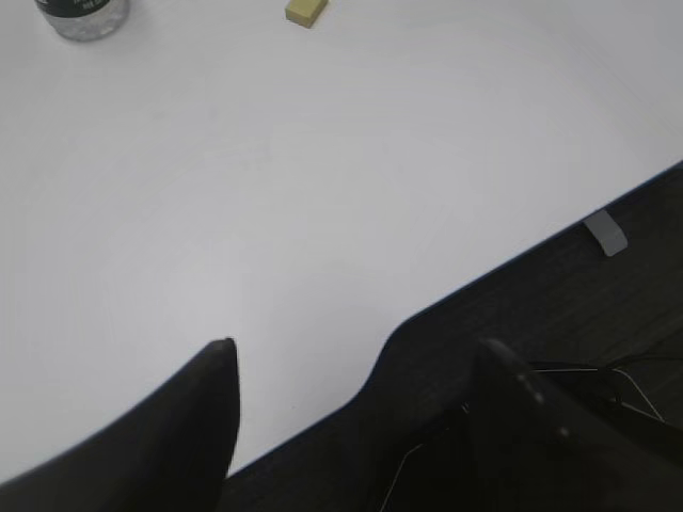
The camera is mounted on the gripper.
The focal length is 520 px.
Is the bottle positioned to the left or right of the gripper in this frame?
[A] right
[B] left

B

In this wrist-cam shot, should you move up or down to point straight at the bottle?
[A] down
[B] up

B

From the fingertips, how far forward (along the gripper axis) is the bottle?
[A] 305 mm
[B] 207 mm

A

